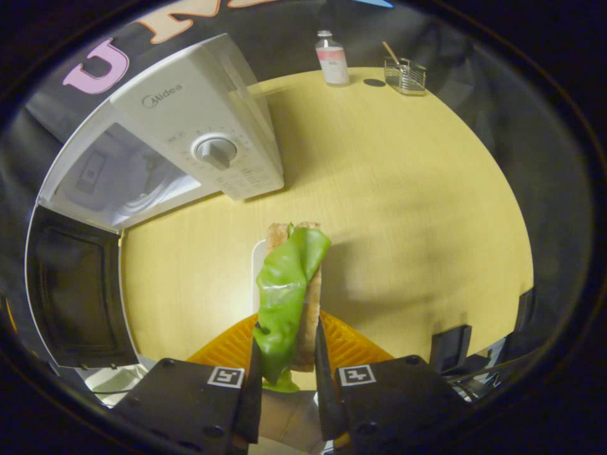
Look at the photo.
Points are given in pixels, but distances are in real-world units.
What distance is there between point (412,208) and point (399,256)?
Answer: 7.7 cm
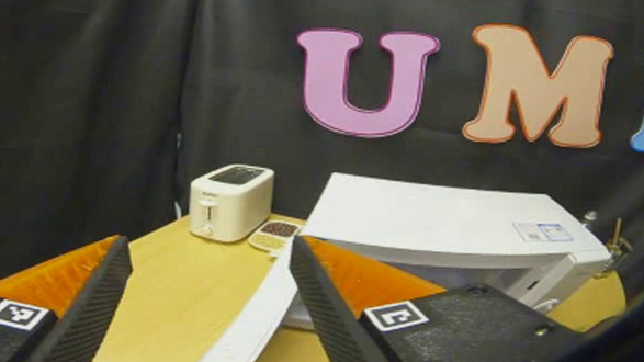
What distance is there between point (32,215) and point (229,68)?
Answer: 63.7 cm
